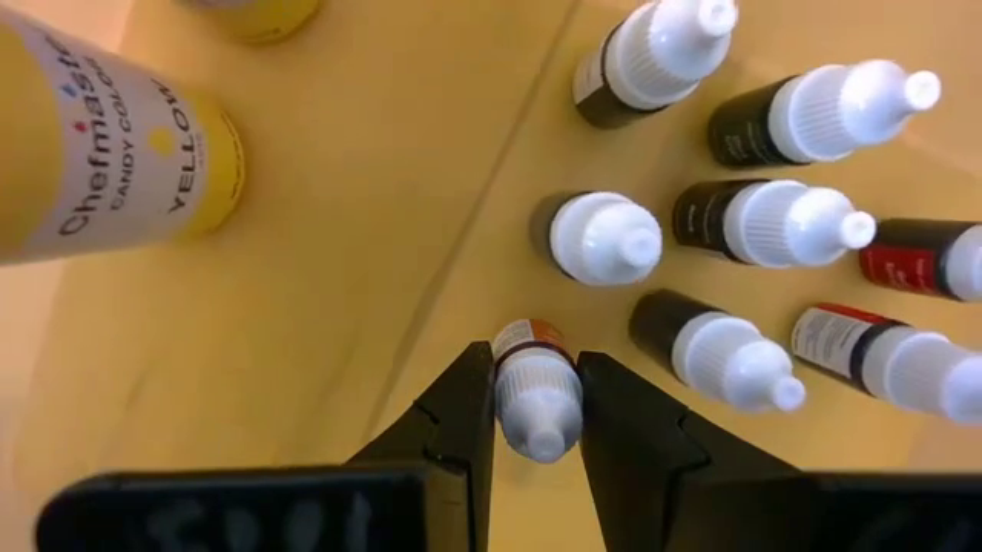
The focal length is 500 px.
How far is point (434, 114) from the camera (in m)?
0.116
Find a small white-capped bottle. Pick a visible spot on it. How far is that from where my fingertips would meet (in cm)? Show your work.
Where the fingertips would meet: at (541, 367), depth ~ 11.0 cm
Small white-capped bottle: at (837, 109), depth ~ 8.6 cm
Forward = object depth - fingertip depth = 8.6 - 11.0 = -2.4 cm
Right of the fingertips ~ 5.0 cm
Down from the fingertips ~ -4.9 cm
Total distance = sqrt(forward**2 + right**2 + down**2) = sqrt((-2.4)**2 + 5.0**2 + (-4.9)**2) = 7.4 cm
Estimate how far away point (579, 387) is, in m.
0.094
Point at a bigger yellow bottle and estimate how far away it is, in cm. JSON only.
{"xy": [125, 169], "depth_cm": 6.8}
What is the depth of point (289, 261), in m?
0.118
